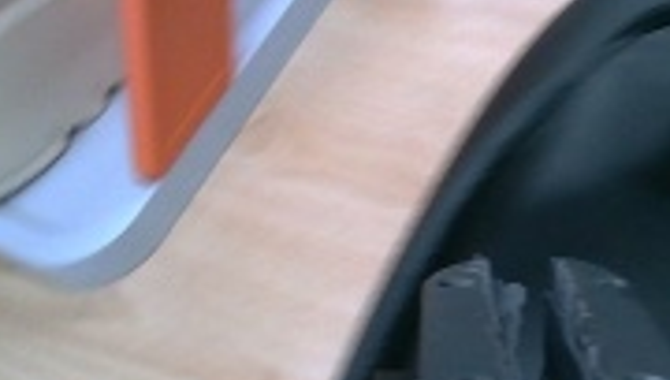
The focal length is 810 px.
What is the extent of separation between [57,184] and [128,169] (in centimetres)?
2.0

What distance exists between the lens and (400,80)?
22.6 cm

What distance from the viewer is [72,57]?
0.223m

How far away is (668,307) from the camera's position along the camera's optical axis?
0.153m

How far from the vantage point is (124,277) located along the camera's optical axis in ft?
0.713

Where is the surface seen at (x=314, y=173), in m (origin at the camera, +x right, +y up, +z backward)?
(-0.005, 0.004, -0.217)

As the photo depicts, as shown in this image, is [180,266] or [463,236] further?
[180,266]

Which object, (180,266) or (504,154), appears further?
(180,266)

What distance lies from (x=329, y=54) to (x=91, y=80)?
0.064m

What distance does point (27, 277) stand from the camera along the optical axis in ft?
0.748

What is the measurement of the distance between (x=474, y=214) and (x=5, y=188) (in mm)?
125

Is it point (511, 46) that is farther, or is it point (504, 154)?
point (511, 46)

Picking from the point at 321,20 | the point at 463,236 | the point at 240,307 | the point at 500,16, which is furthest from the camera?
the point at 321,20

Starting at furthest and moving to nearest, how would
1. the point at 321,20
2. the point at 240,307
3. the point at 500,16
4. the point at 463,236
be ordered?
the point at 321,20 → the point at 500,16 → the point at 240,307 → the point at 463,236

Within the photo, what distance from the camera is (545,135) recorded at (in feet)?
0.586

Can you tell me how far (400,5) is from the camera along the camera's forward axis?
24.2 centimetres

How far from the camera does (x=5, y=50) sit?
21.0cm

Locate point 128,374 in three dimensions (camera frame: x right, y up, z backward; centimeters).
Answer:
(-4.9, -4.5, -20.0)

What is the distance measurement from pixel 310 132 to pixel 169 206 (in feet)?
0.138

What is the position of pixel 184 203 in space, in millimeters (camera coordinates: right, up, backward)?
(-39, -4, -223)

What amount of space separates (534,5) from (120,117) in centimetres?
11.7

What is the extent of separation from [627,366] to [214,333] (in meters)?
0.138

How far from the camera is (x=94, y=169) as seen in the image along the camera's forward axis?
0.741 ft
